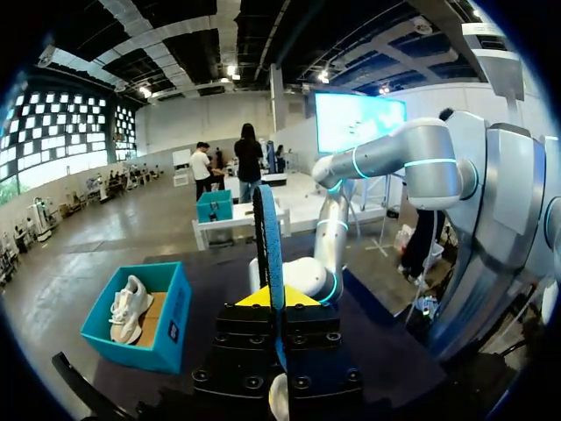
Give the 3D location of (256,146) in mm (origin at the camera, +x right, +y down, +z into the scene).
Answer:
(-322, -984, 2512)

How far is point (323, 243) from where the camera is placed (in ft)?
1.72

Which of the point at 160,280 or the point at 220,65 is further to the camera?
the point at 220,65

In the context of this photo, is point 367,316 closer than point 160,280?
Yes

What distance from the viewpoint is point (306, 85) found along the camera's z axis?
19.945ft

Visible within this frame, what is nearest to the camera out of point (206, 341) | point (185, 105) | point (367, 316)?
point (206, 341)

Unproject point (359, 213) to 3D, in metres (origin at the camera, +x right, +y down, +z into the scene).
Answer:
(1.389, -0.024, 2.982)

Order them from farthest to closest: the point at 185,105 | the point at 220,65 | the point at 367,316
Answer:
the point at 185,105, the point at 220,65, the point at 367,316

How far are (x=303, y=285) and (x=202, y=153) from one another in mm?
3916

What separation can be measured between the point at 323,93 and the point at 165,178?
7.54 m

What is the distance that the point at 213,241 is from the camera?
1.59 m

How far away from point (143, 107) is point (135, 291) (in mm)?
9355

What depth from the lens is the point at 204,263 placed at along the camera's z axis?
0.81 metres

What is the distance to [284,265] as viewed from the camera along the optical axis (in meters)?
0.45

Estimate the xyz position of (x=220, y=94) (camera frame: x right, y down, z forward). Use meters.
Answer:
(-2.435, -5.021, 6.264)

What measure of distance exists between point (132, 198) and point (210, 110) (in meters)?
4.73

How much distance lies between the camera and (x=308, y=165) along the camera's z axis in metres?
6.03

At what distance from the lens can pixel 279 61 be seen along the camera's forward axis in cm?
451.5

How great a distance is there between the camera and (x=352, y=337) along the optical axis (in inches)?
16.30

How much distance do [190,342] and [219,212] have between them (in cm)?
111.1

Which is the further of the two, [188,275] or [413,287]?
[413,287]

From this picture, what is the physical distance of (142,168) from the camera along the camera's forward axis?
6.59 metres

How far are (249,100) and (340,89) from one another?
3734 millimetres
